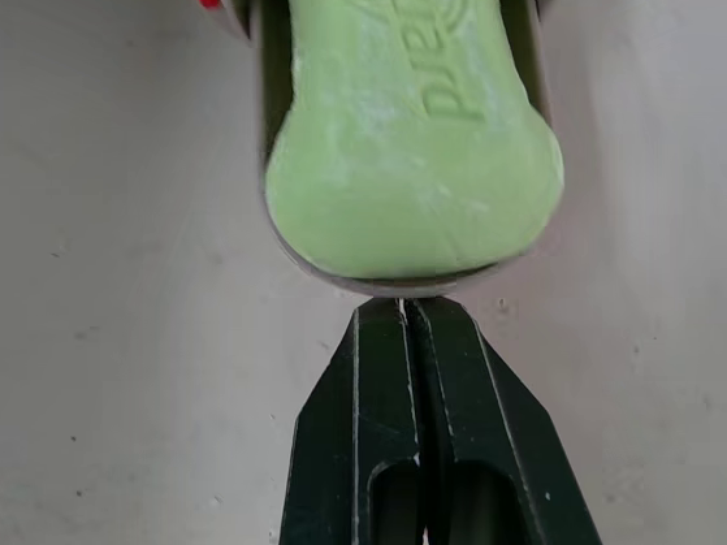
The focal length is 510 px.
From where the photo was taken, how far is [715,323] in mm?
127

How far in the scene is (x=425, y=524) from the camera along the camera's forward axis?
6.5 cm

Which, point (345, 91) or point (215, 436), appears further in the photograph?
point (215, 436)

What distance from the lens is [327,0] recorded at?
8.6cm

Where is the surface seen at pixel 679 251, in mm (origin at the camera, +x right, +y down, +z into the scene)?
(80, -5, 130)

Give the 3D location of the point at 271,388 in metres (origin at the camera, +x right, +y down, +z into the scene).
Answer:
(-0.022, 0.027, 0.120)

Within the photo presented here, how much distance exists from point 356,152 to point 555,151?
3.6 centimetres

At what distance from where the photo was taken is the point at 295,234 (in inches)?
3.28

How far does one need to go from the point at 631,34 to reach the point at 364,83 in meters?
0.10

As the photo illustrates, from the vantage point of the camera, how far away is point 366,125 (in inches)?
3.15

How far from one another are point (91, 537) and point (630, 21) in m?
0.19

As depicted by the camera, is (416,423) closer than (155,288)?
Yes

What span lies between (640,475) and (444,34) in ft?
0.35

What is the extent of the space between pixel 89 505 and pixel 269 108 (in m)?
0.10

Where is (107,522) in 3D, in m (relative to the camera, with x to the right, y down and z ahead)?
(-0.058, 0.057, 0.113)

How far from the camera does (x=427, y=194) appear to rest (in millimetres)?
79

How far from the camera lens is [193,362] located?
12.1 centimetres

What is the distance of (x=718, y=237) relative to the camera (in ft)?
0.43

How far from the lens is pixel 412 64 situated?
0.08 meters

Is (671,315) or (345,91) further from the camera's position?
(671,315)
